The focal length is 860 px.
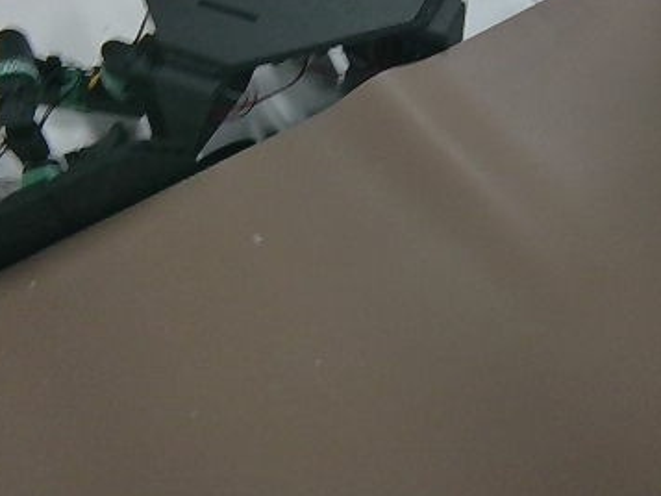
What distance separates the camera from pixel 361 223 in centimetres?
53.2

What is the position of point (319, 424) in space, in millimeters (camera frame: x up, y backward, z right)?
(-98, -485, -6)

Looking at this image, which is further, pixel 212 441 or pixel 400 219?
pixel 400 219

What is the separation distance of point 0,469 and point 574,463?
314 mm

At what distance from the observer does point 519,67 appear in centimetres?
56.8

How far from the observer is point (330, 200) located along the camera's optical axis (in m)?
0.54

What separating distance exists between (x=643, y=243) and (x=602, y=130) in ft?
0.27

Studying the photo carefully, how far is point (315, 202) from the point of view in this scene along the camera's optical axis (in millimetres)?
541

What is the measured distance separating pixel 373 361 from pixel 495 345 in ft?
0.23

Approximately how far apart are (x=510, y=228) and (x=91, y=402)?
0.26m

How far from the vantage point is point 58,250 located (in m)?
0.55

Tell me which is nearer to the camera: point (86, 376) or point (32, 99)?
point (86, 376)

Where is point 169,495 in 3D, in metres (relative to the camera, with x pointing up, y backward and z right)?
(-0.133, -0.479, -0.086)

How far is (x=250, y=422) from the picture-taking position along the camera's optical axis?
490 millimetres

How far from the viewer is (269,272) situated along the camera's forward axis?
20.66 inches

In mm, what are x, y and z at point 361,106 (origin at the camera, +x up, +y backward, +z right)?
(95, -569, 21)

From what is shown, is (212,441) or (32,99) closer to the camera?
(212,441)

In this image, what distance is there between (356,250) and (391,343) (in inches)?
2.45

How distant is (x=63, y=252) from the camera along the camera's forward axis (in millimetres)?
546

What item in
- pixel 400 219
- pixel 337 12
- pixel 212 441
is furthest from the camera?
pixel 337 12

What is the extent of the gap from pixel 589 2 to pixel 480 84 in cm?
10.6

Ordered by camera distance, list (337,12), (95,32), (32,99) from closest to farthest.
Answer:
(337,12)
(32,99)
(95,32)

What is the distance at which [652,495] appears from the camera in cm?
44.7
